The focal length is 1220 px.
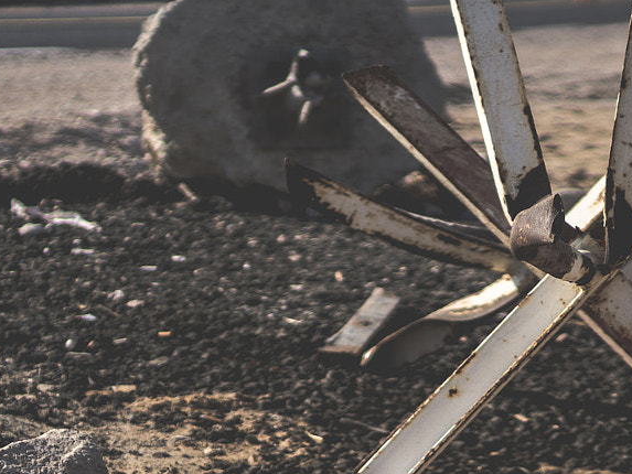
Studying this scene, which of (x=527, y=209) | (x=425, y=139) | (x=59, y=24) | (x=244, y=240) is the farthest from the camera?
(x=59, y=24)

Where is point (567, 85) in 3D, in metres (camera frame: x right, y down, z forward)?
(2.18, -1.31, 10.34)

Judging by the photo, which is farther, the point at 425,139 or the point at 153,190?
the point at 153,190

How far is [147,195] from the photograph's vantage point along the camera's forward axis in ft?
19.3

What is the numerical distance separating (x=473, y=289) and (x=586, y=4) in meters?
20.8

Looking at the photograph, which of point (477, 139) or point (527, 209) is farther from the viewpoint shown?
point (477, 139)

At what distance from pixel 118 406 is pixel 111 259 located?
4.56ft

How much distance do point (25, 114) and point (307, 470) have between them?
506 centimetres

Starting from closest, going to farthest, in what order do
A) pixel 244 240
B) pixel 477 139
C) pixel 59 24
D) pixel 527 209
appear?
pixel 527 209 → pixel 244 240 → pixel 477 139 → pixel 59 24

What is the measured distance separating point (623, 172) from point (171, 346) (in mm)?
2054

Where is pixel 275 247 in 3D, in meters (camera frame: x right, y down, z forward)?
(-0.16, 0.04, 5.05)

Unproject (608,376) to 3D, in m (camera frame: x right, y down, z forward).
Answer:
(0.91, 0.44, 3.76)

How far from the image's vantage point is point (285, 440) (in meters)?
3.37

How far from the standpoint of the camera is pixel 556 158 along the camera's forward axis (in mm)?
6900

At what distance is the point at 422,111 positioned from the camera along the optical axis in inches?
111

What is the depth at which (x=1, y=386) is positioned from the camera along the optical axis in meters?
3.59

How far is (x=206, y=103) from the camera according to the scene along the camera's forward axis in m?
5.70

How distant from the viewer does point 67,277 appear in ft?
15.2

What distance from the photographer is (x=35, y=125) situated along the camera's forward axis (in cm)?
722

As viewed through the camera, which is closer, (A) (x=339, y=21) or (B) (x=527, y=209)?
(B) (x=527, y=209)

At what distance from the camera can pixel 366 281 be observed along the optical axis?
4619 millimetres

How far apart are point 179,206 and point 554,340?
7.33 ft

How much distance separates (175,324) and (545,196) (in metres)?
2.09
